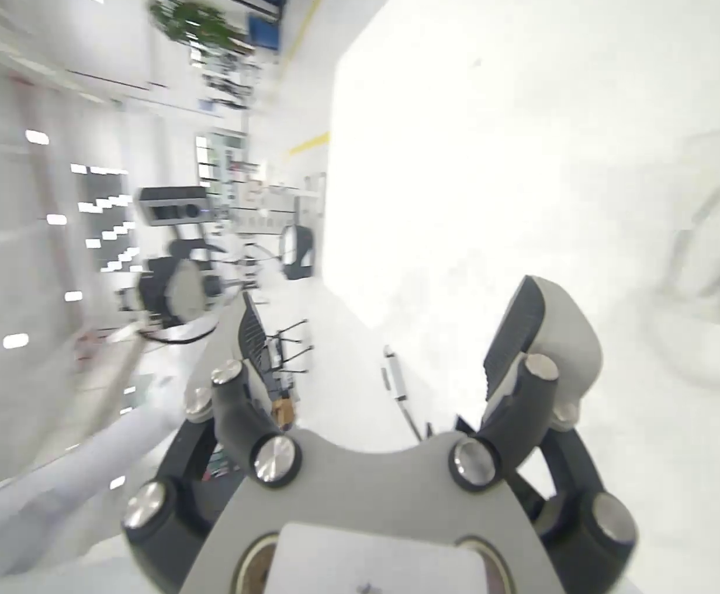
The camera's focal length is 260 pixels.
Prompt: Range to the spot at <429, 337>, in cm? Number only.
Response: 37.8

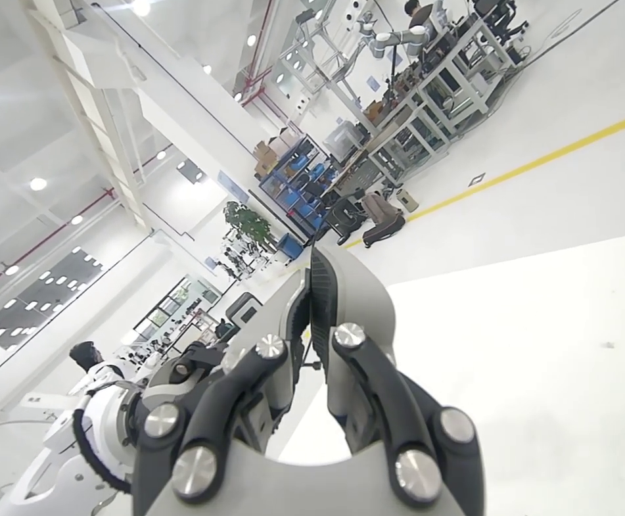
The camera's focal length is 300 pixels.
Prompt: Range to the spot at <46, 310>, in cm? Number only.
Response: 604.7

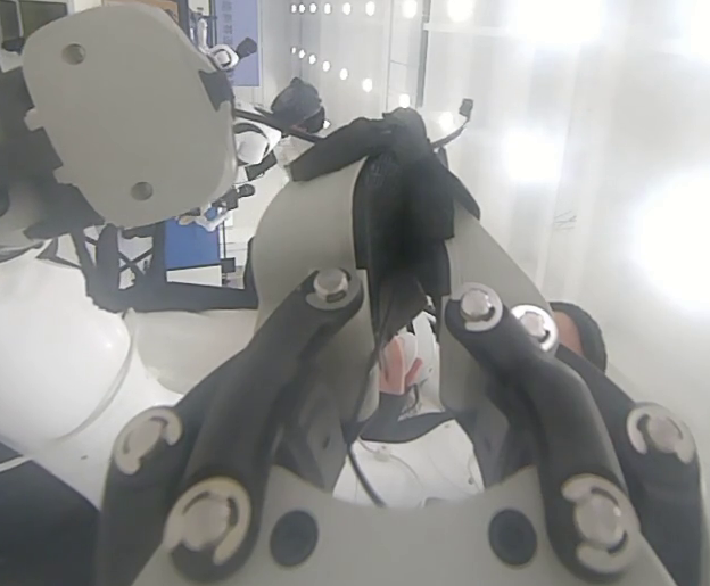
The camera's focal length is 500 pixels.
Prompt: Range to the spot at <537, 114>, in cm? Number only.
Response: 410.2

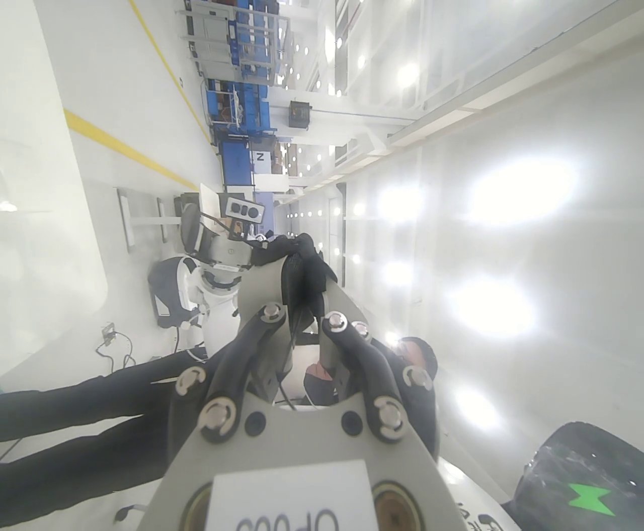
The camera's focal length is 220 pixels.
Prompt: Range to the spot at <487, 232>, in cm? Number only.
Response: 263.9

